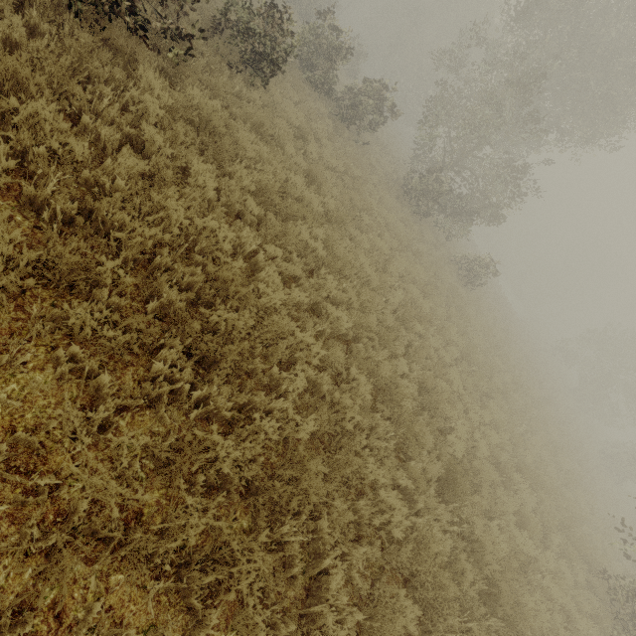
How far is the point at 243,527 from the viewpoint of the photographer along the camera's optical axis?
347cm

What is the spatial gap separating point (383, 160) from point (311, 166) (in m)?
12.0

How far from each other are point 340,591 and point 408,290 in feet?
28.6

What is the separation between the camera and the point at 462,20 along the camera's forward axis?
32.0 metres

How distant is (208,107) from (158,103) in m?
1.07

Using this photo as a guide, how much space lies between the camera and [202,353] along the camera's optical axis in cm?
387

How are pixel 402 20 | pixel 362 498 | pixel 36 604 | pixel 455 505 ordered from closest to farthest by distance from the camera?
pixel 36 604
pixel 362 498
pixel 455 505
pixel 402 20

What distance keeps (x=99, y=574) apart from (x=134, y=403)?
53.3 inches

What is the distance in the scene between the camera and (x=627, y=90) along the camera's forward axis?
587 inches

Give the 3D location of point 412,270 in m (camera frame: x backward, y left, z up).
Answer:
(-11.93, -3.56, 1.77)

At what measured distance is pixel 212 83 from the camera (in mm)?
7637

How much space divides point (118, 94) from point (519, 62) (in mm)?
17978

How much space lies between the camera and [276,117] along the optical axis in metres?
10.1

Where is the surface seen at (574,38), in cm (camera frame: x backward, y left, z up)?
(-1491, -1205, 1312)

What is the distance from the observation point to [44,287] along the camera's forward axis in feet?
10.5

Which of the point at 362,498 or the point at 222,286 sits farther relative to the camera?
the point at 362,498

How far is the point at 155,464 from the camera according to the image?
310 cm

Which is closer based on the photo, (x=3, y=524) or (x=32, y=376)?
(x=3, y=524)

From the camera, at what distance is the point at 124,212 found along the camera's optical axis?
4.02m

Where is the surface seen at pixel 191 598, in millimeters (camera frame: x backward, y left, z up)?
(-2664, 1061, -2352)

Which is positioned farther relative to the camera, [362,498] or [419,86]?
[419,86]

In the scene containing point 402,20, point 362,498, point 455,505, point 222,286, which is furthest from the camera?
point 402,20

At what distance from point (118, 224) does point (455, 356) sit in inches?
395
